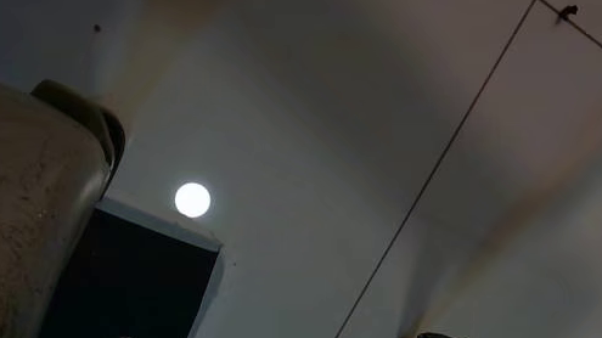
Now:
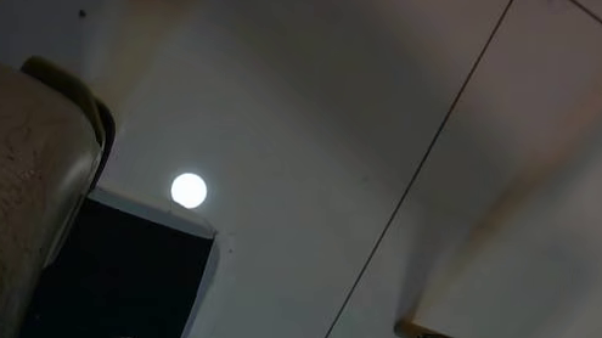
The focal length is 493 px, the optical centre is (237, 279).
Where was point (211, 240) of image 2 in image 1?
[216, 252]
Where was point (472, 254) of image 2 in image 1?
[475, 274]
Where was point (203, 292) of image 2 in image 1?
[206, 304]
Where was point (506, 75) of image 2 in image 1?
[512, 99]
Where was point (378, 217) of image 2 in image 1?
[382, 234]
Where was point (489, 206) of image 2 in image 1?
[493, 227]
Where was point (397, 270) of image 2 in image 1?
[399, 288]
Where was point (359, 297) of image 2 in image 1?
[361, 313]
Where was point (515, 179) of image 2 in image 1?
[519, 201]
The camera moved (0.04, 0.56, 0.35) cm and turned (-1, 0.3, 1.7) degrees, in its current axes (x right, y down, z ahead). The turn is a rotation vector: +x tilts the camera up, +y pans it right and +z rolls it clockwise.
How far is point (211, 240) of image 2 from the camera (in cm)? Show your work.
In image 1: (216, 252)
Lens distortion: small
Without the rotation = (216, 252) rotated by (1, -0.3, -1.7) degrees = (212, 244)
Shift in y = 244 - 240 = 4 px, too small to triangulate
Depth by eye ≈ 56.1 cm
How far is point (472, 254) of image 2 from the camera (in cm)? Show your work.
In image 1: (475, 274)
Lens distortion: small
Without the rotation = (475, 274) rotated by (1, -0.3, -1.7) degrees = (472, 258)
Shift in y = 258 - 254 = 4 px, too small to triangulate
Depth by eye ≈ 60.2 cm
